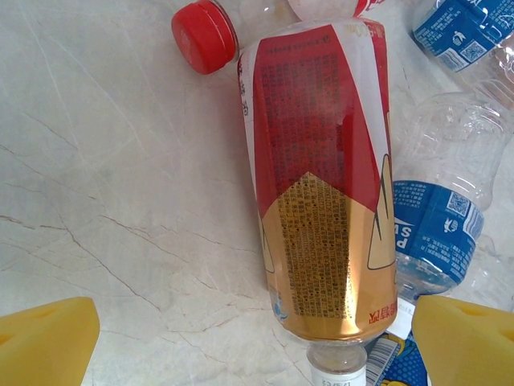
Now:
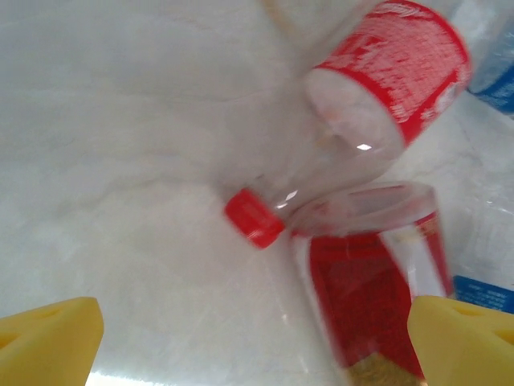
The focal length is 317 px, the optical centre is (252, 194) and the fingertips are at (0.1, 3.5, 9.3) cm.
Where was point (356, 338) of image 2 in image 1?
[292, 155]
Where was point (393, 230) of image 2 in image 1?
[343, 22]
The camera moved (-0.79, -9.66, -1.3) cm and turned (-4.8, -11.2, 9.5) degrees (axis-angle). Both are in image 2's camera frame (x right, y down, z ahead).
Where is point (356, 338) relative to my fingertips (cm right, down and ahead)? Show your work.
Same point in image 1: (292, 155)
Lens distortion: small
Corrected for the turn = (292, 155) rotated by (4.8, 11.2, -9.5) degrees = (348, 114)
Disparity in y = 114 - 338 = -224 px
Pixels from centre = 114 - 194 = -80 px
Depth = (focal length · move down - pixels from centre · move ahead) / disparity = (317 · (-9.66) - (-80) · (-1.3)) / (-224) = (-3062.22 - 104) / (-224) = -3166.22 / (-224) = 14.1 cm
Right of the camera = (x - centre x) · depth / focal length = (356 - 252) · 14.1 / 317 = 4.6 cm
Down from the camera = (y - centre y) · depth / focal length = (338 - 194) · 14.1 / 317 = 6.4 cm
From the fingertips = (right, down, depth) - fingertips = (4.6, 6.4, 14.1) - (0.1, 3.5, 9.3) = (4.5, 2.9, 4.8) cm
Would the fingertips close on that exact spot? no
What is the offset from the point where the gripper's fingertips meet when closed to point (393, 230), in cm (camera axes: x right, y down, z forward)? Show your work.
Same point in image 1: (343, 22)
Lens distortion: small
Corrected for the turn = (343, 22) rotated by (4.8, 11.2, -9.5) degrees = (385, -49)
Disparity in y = -49 - 230 = -279 px
Pixels from centre = -49 - 194 = -243 px
Depth = (focal length · move down - pixels from centre · move ahead) / disparity = (317 · (-9.66) - (-243) · (-1.3)) / (-279) = (-3062.22 - 315.9) / (-279) = -3378.12 / (-279) = 12.1 cm
Right of the camera = (x - centre x) · depth / focal length = (393 - 252) · 12.1 / 317 = 5.4 cm
Down from the camera = (y - centre y) · depth / focal length = (230 - 194) · 12.1 / 317 = 1.4 cm
From the fingertips = (right, down, depth) - fingertips = (5.4, 1.4, 12.1) - (0.1, 3.5, 9.3) = (5.3, -2.1, 2.8) cm
Would the fingertips close on that exact spot? no
